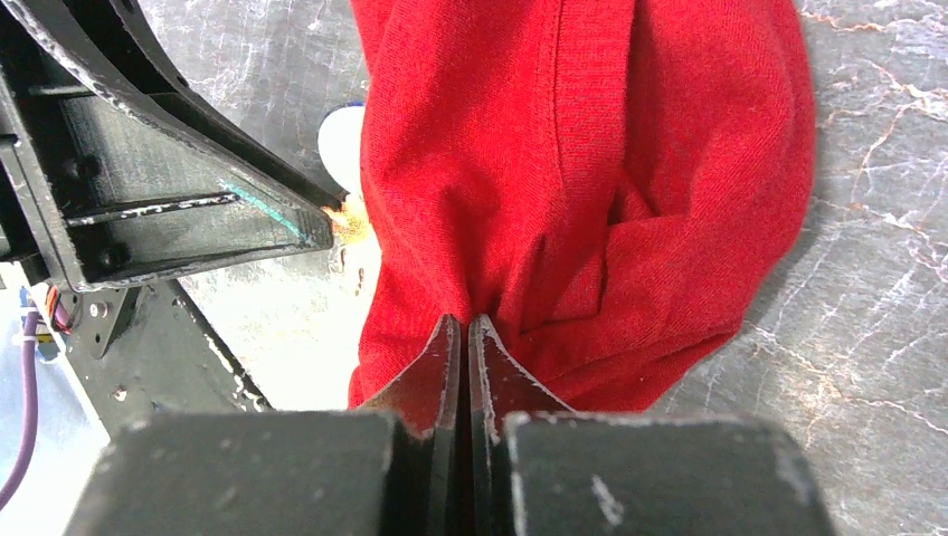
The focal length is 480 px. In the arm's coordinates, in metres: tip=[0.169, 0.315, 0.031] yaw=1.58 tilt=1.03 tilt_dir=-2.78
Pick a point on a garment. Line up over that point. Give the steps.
Garment: at (587, 128)
Where the gripper would land: (500, 320)
Gap right in the image ≈ 0.042 m
Gap up in the image ≈ 0.050 m
Image right, in the arm's axes = (cos(yaw), sin(yaw)) = (cos(1.58), sin(1.58)) = (-0.009, 1.000)
Image up, in the arm's axes = (-sin(yaw), cos(yaw)) = (-1.000, -0.009)
Move = gap right × image right + gap up × image up = 0.042 × (-0.009, 1.000) + 0.050 × (-1.000, -0.009) = (-0.050, 0.042) m
Target = tip + move = (0.169, 0.315) + (-0.050, 0.042) = (0.119, 0.357) m
Length of the move = √((-0.050)² + 0.042²) = 0.065 m
Lined up before the move (within 0.02 m)? 0.065 ≥ 0.02, so no
